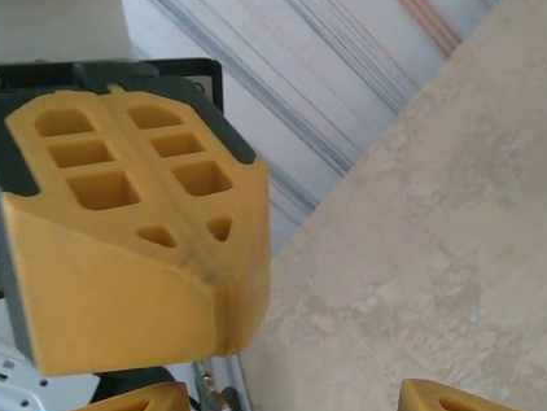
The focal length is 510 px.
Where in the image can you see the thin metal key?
(205,396)

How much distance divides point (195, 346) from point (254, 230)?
2.1 centimetres

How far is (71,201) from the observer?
7.9 cm

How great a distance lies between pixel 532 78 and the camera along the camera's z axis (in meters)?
0.474

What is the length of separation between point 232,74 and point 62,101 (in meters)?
0.584

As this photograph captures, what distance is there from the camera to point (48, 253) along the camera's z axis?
76mm

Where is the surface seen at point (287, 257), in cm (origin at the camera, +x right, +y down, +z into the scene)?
(1.8, 6.7, 64.9)

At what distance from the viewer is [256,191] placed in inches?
3.58

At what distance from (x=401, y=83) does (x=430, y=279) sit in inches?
14.86

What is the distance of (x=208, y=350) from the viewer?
7.5cm

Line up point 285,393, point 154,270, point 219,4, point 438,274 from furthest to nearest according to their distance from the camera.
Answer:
1. point 219,4
2. point 285,393
3. point 438,274
4. point 154,270

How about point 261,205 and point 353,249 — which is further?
point 353,249

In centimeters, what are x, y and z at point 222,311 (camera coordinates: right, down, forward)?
(-0.7, 1.5, 7.2)

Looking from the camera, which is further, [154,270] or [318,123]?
[318,123]

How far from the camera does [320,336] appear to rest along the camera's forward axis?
18.99 inches

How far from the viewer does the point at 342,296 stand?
1.630 ft

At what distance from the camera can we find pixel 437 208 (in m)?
0.465
